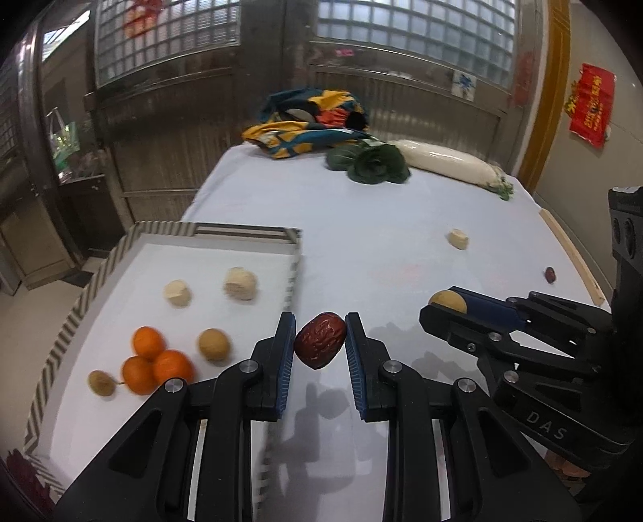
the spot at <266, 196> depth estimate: 380 millimetres
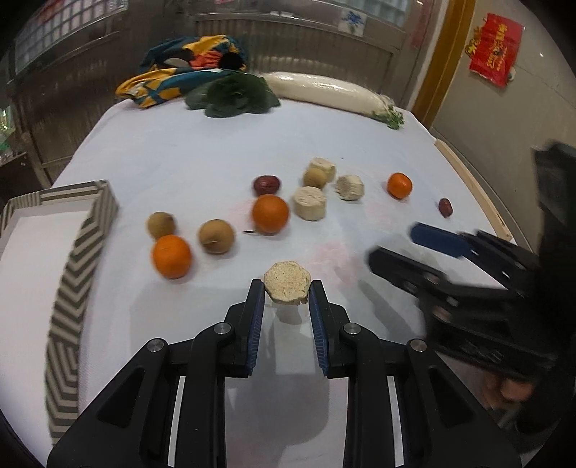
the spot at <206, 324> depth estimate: 135 millimetres
